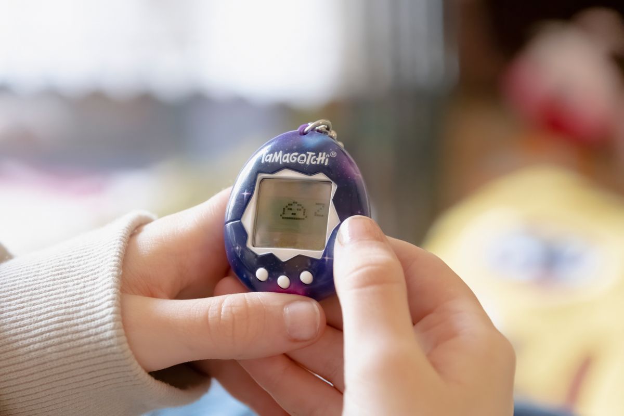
What depth would a depth sensor at the camera report for the lcd screen at 292,213 (m)?
0.262
The white plastic bezel at 281,250 is how far from the camera (m)?
0.258
Taking depth into account, what's the distance between the spot at 609,336 and the white plastic bezel at 281,250 (m)?
0.195
camera to the tamagotchi device at 293,212 distance pls
Give it in m.
0.262
